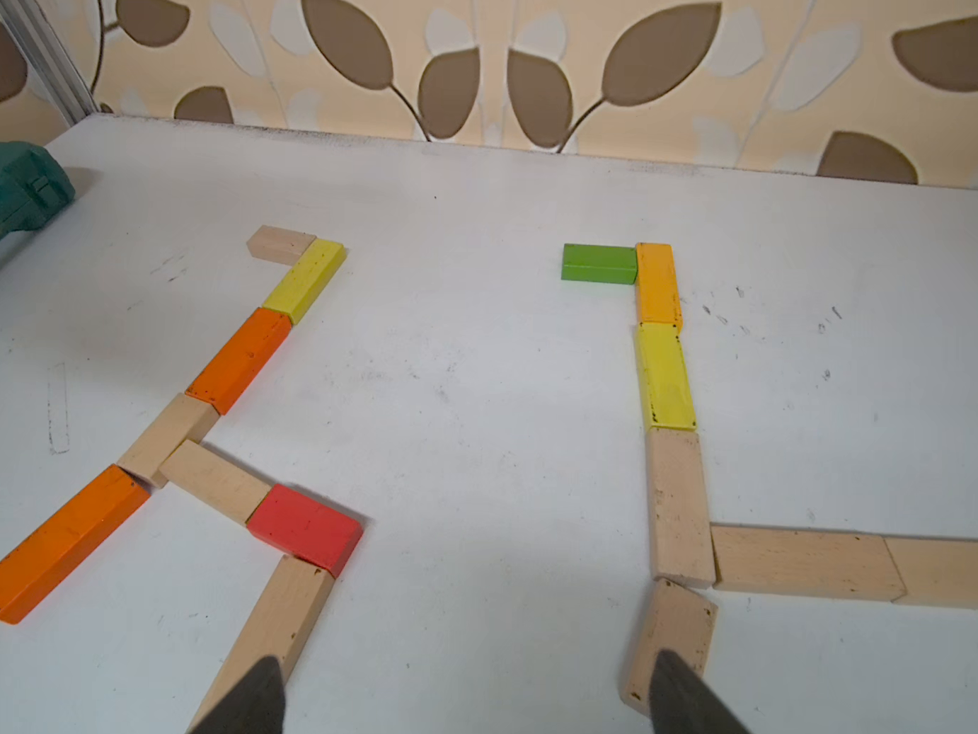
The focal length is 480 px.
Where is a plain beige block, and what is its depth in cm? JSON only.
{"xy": [828, 565], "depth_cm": 25.7}
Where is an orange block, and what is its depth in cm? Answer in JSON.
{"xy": [12, 588], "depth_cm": 27.2}
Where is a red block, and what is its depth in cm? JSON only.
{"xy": [295, 523], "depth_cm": 28.4}
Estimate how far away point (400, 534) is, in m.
0.291
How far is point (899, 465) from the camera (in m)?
0.302
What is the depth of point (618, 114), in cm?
51.6
